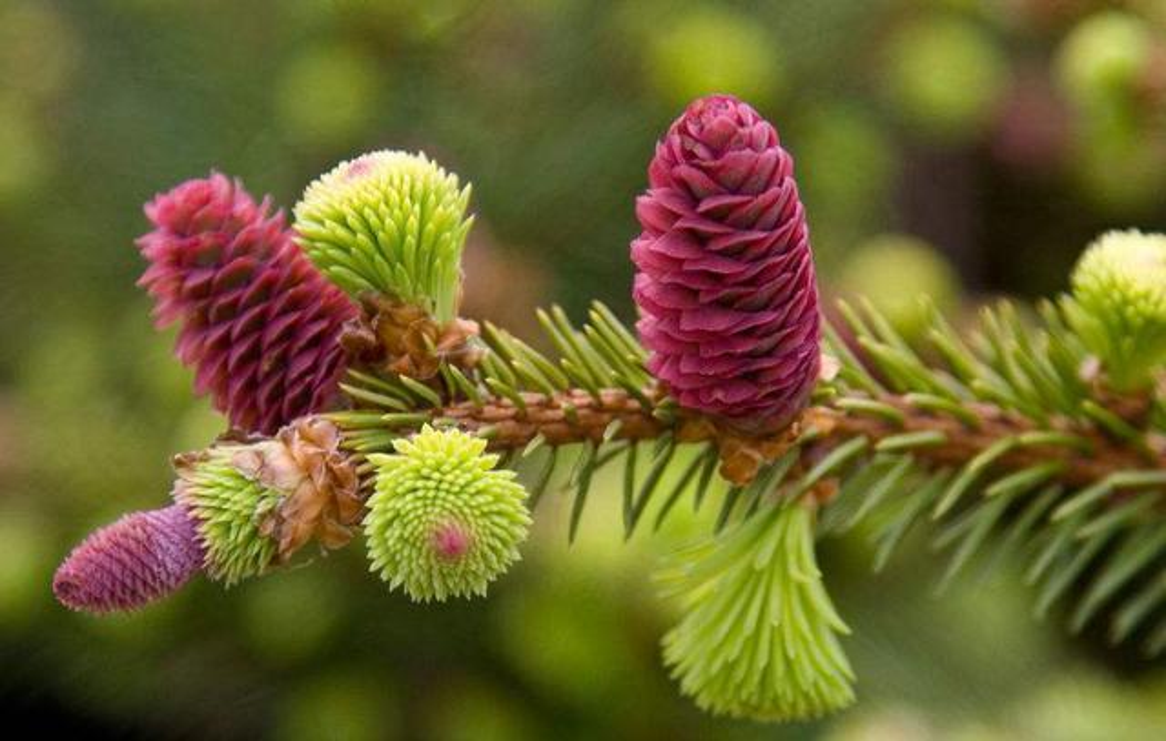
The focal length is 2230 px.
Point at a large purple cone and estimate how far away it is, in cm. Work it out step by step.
Location: (727, 270)
Opposite edges: (709, 99), (746, 426)
Apparent span = sqrt((746 - 709)**2 + (426 - 99)**2) = 329 px
Physical span ~ 4.1 cm
Depth = focal length * physical span / apparent span = 2230 * 4.1 / 329 = 27.8 cm
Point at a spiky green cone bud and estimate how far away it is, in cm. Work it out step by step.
Location: (758, 623)
Opposite edges: (740, 525), (777, 720)
Apparent span = sqrt((777 - 740)**2 + (720 - 525)**2) = 198 px
Physical span ~ 2.8 cm
Depth = focal length * physical span / apparent span = 2230 * 2.8 / 198 = 31.5 cm
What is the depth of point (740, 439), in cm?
30.0
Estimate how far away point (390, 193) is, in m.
0.289
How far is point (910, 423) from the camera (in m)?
0.317
